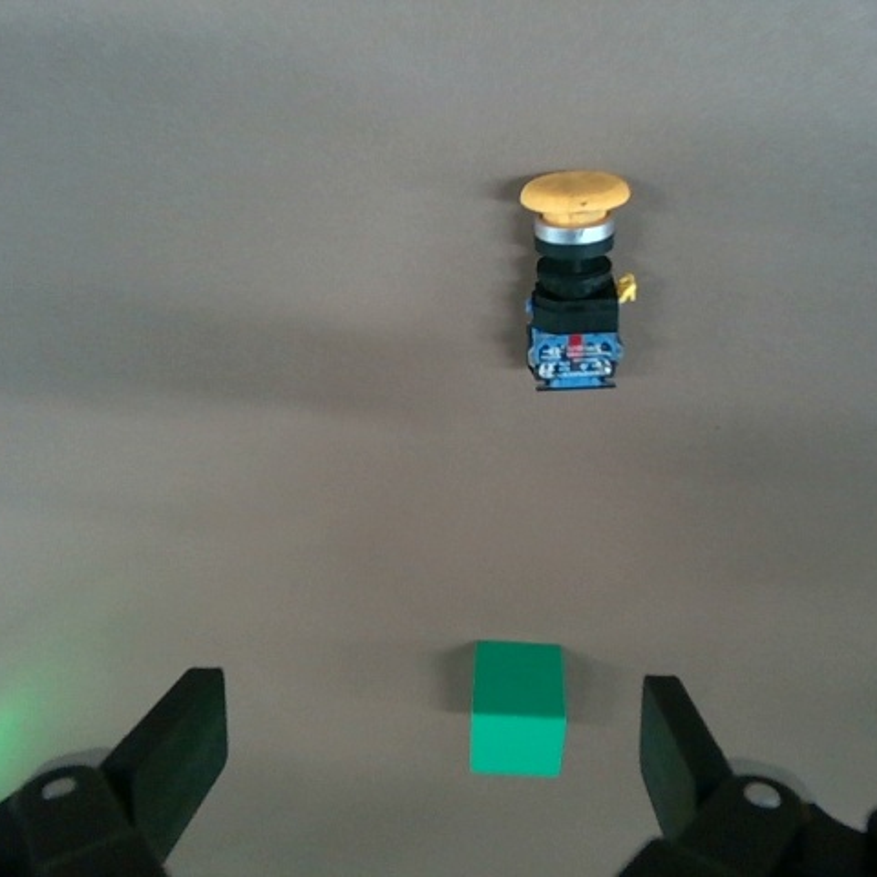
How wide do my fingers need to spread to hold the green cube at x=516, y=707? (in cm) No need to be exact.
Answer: 5 centimetres.
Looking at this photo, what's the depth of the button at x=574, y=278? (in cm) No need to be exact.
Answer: 26 centimetres.
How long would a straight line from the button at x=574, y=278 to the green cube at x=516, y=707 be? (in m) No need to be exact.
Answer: 0.22 metres.
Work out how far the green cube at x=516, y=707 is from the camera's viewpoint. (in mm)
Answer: 364 millimetres.
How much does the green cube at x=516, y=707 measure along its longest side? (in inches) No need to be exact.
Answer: 3 inches.
